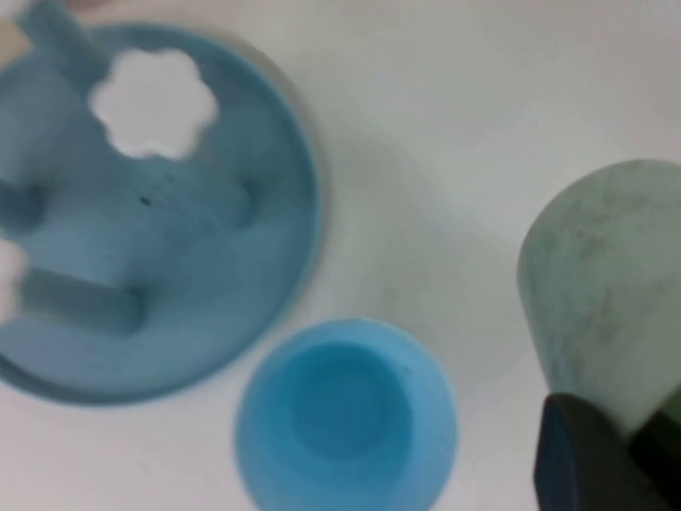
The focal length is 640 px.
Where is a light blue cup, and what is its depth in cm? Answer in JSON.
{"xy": [346, 428], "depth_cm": 30.6}
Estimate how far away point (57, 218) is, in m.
0.32
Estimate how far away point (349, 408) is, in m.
0.31
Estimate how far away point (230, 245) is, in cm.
32.4
